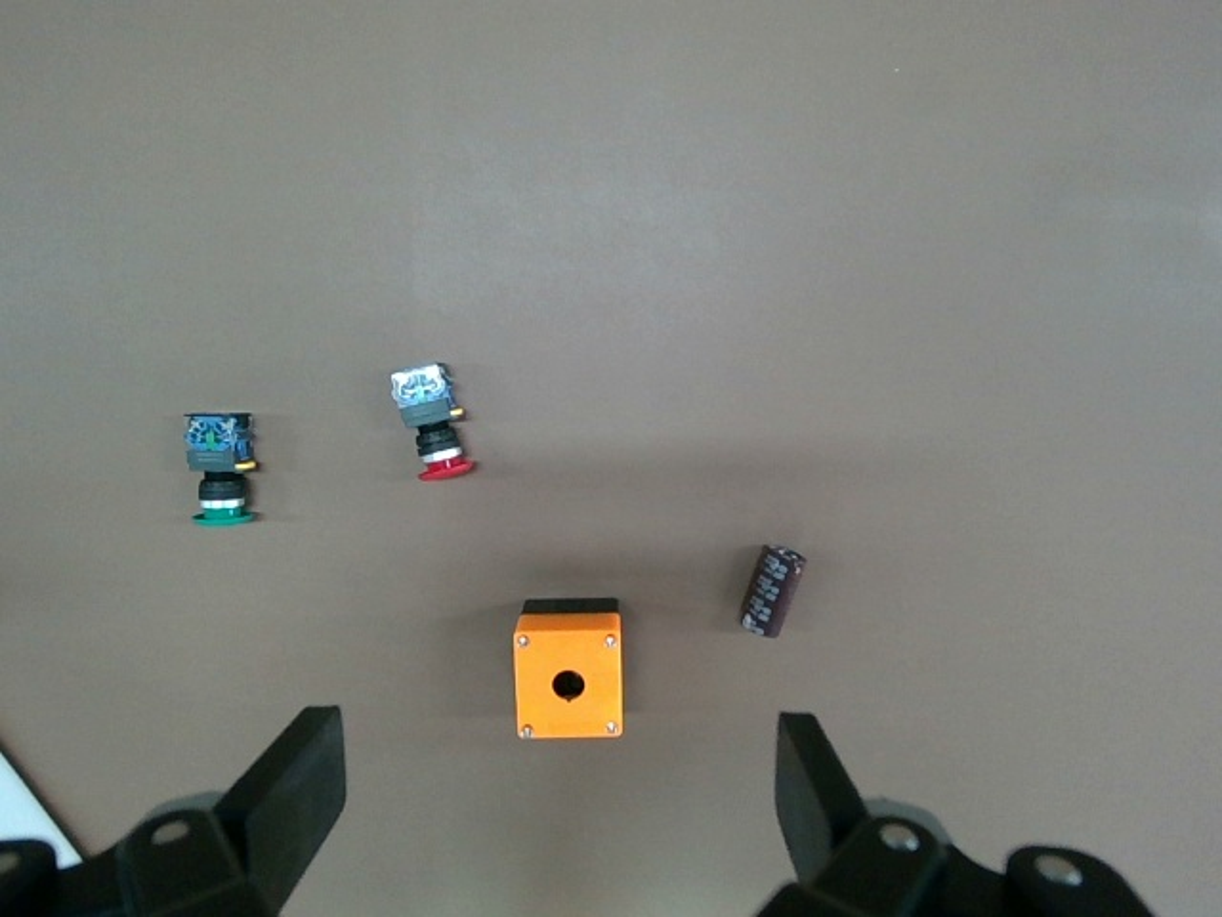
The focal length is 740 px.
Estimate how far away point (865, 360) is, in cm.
52.7
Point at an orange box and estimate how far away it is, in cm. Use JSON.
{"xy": [566, 639], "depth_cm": 49.7}
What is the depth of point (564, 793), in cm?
58.4
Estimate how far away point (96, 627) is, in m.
0.55
